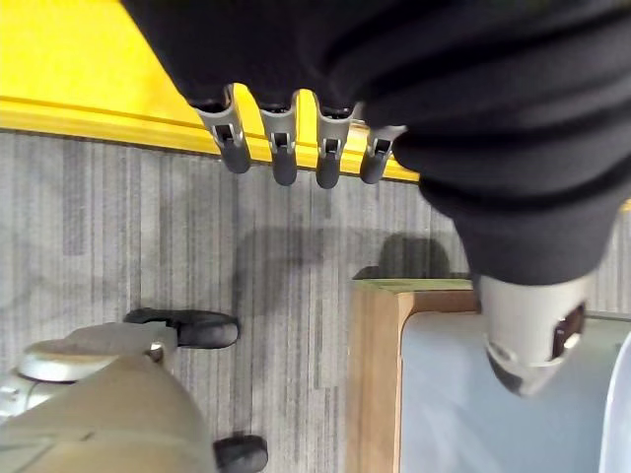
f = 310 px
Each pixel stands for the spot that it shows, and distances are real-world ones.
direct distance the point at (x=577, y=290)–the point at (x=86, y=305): 0.657 meters
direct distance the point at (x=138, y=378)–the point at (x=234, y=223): 0.404 meters
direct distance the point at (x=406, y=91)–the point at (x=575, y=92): 0.028 meters
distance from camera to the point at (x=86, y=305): 0.529 meters
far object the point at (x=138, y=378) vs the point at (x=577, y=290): The point at (x=138, y=378)
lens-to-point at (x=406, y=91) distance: 0.062 meters
